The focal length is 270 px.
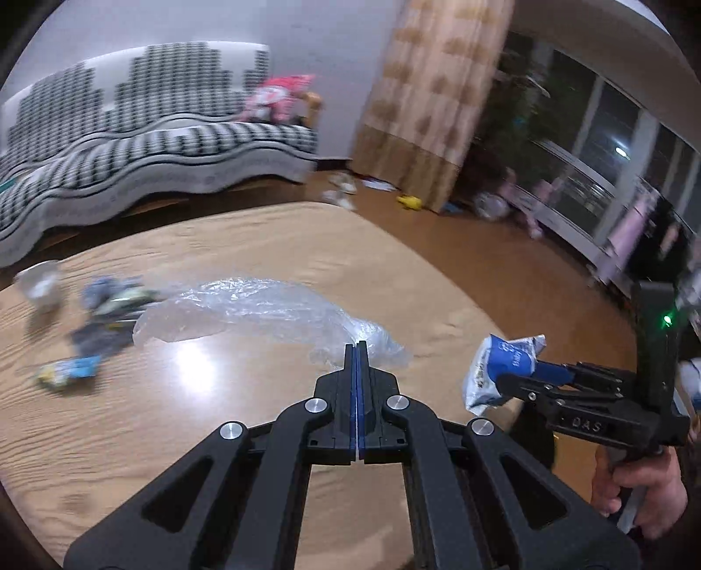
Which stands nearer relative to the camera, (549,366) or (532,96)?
(549,366)

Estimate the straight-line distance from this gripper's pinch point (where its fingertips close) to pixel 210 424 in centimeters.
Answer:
15.6

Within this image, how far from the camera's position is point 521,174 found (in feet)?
7.776

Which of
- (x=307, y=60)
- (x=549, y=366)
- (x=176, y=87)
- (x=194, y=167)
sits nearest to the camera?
(x=549, y=366)

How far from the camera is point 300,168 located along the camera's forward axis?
100.4 centimetres

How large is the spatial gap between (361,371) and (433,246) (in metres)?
1.496

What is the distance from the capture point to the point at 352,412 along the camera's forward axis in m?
0.081

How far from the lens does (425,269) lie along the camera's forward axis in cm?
44.5

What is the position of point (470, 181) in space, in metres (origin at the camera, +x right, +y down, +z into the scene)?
(1.090, -0.947, 2.188)

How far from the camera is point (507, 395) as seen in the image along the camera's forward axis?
17.7cm

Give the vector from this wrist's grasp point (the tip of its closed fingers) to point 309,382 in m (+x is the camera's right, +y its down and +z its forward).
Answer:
(-0.040, 0.058, 0.114)

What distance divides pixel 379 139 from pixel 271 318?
2172mm

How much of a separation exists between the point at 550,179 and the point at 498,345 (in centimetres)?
317.6

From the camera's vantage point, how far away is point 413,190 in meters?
1.957

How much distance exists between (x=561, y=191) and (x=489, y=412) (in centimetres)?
331.3

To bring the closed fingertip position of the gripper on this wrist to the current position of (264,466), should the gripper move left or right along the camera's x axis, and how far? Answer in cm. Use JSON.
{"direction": "left", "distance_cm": 2.1}

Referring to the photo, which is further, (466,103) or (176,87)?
(466,103)

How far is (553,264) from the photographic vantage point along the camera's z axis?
196.7cm

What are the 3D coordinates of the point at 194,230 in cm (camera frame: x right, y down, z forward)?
(-25.6, -8.7, 37.9)

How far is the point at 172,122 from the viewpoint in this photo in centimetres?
86.4

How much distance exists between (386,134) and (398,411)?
2.209m

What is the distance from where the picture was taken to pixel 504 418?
9.82 inches

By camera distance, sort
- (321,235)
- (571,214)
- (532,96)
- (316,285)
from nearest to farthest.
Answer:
1. (316,285)
2. (321,235)
3. (532,96)
4. (571,214)

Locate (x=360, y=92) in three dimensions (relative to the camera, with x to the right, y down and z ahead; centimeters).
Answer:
(7.1, -153.0, 175.2)

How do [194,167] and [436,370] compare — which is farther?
[194,167]

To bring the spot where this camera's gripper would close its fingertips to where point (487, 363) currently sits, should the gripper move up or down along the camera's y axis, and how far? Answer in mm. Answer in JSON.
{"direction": "down", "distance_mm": 30}

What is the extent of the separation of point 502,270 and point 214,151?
1.661 metres
